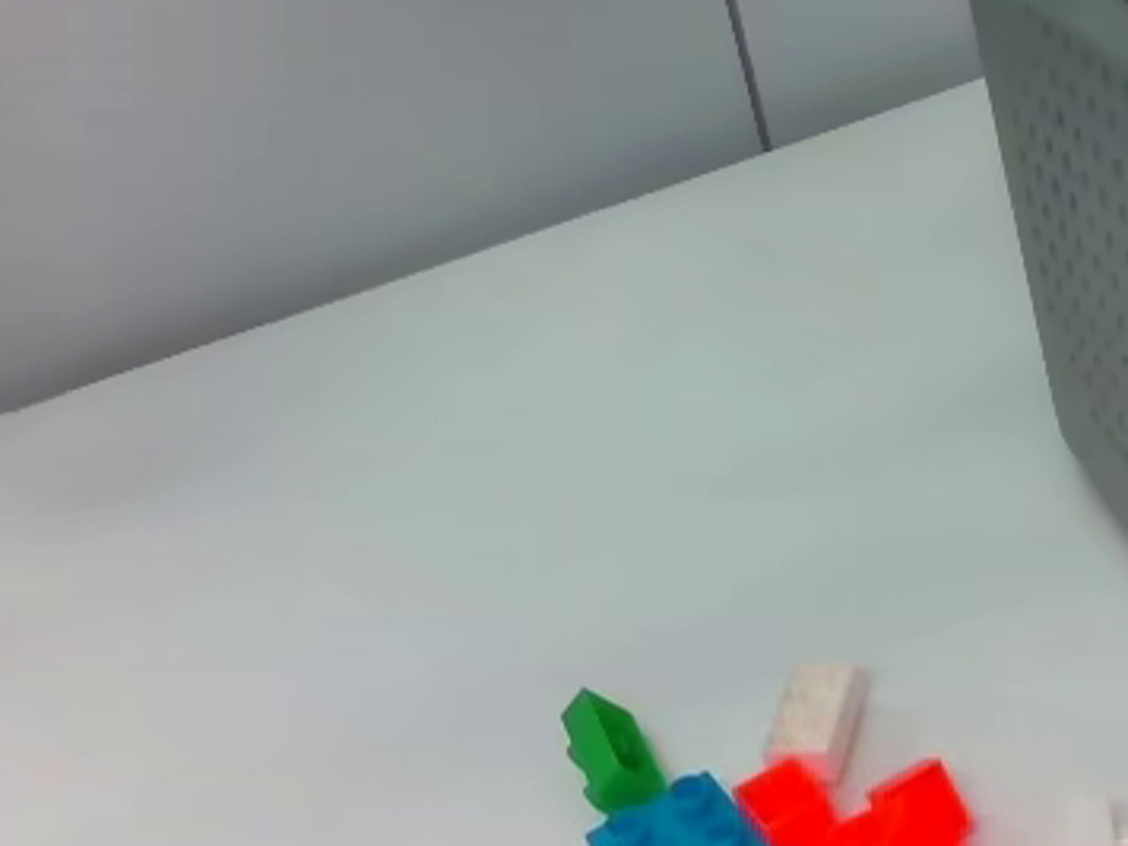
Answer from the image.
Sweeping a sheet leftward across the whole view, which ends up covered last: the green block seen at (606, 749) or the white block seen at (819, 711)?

the green block

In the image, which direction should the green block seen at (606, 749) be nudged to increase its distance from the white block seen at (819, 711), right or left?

left

